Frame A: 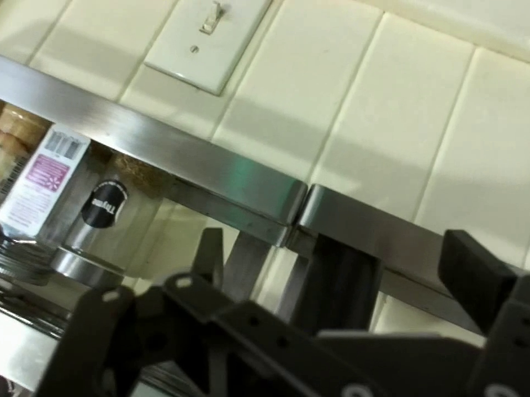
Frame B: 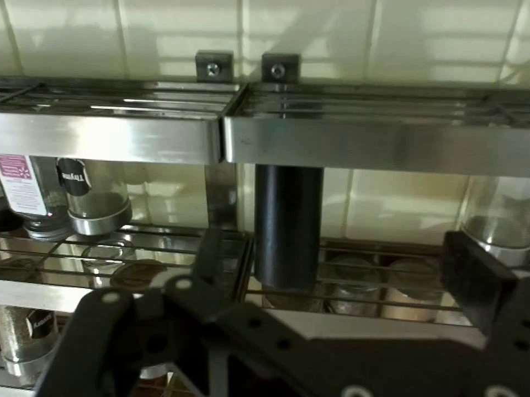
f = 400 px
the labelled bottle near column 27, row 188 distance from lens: 0.279 m.
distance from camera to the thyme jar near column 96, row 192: 0.281 m.
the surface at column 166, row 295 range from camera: 0.110 m.
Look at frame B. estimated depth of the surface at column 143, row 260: 0.311 m.
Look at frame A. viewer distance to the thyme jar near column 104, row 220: 0.239 m.
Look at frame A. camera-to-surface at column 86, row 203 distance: 0.244 m.
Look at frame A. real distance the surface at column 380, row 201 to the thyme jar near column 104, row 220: 0.193 m.
